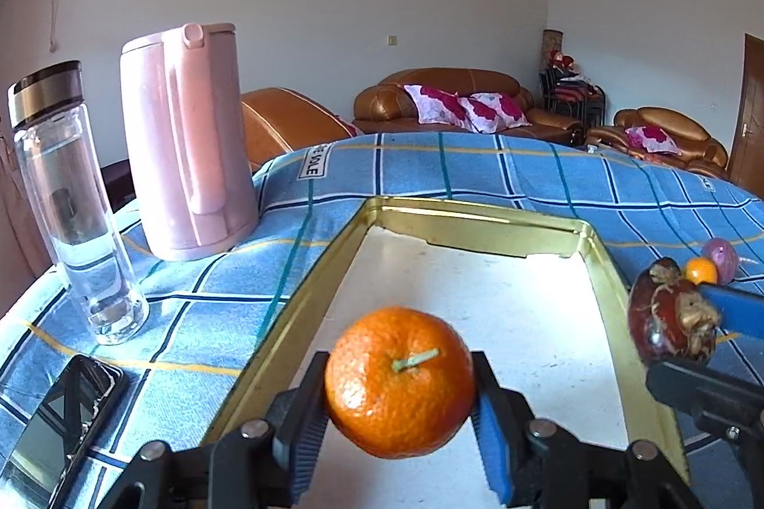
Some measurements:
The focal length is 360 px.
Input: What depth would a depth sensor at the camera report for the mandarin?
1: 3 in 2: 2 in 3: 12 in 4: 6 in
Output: 1
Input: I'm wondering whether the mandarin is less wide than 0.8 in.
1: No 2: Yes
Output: 1
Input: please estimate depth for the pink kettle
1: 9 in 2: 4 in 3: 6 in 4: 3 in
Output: 1
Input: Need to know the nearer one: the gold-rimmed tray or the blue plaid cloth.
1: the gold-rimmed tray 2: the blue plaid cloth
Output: 1
